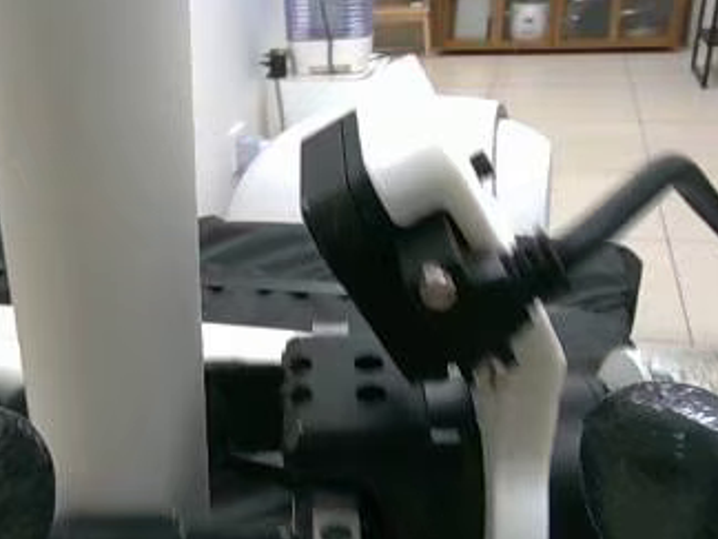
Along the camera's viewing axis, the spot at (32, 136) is 7 inches out.
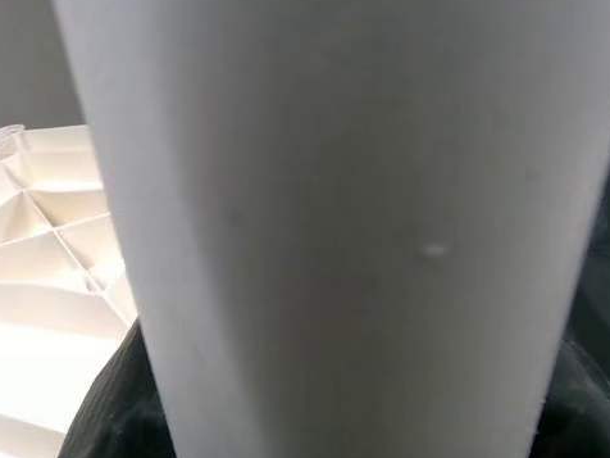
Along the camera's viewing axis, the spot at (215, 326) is 2 inches out.
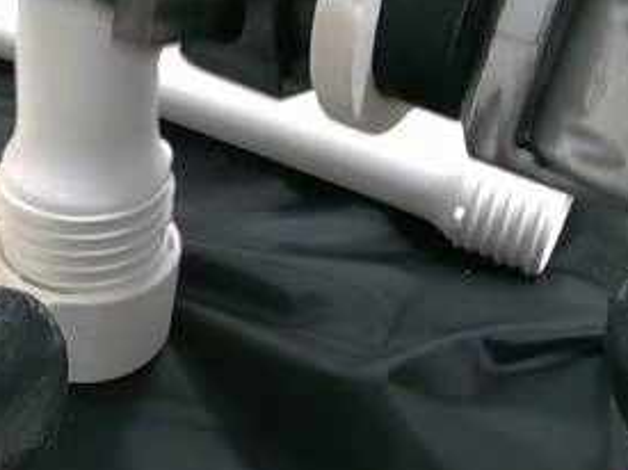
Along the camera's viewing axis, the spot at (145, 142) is 9 inches out.
